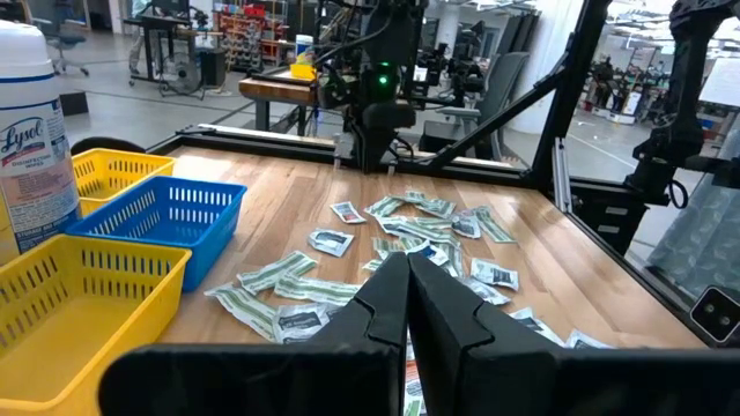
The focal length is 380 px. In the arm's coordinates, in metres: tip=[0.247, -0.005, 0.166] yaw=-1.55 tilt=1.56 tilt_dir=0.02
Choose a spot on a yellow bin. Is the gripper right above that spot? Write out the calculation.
Yellow bin: pixel (90, 289)
Spot straight below the gripper: below the image
Gap right in the image ≈ -0.236 m
Gap up in the image ≈ 0.180 m
Image right, in the arm's axes = (cos(yaw), sin(yaw)) = (cos(-1.55), sin(-1.55)) = (0.021, -1.000)
Image up, in the arm's axes = (-sin(yaw), cos(yaw)) = (1.000, 0.021)
Move = gap right * image right + gap up * image up = -0.236 * (0.021, -1.000) + 0.180 * (1.000, 0.021) = (0.175, 0.240) m
Target = tip + move = (0.247, -0.005) + (0.175, 0.240) = (0.422, 0.235) m
Length of the move = sqrt(0.175^2 + 0.240^2) = 0.297 m
Lined up (within 0.02 m)? 0.297 >= 0.02, so no
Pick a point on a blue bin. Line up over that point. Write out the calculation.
Blue bin: pixel (178, 213)
Spot straight below the gripper: below the image
Gap right in the image ≈ -0.231 m
Gap up in the image ≈ 0.329 m
Image right, in the arm's axes = (cos(yaw), sin(yaw)) = (cos(-1.55), sin(-1.55)) = (0.021, -1.000)
Image up, in the arm's axes = (-sin(yaw), cos(yaw)) = (1.000, 0.021)
Move = gap right * image right + gap up * image up = -0.231 * (0.021, -1.000) + 0.329 * (1.000, 0.021) = (0.324, 0.238) m
Target = tip + move = (0.247, -0.005) + (0.324, 0.238) = (0.571, 0.233) m
Length of the move = sqrt(0.324^2 + 0.238^2) = 0.402 m
Already lined up (within 0.02 m)? 0.402 >= 0.02, so no
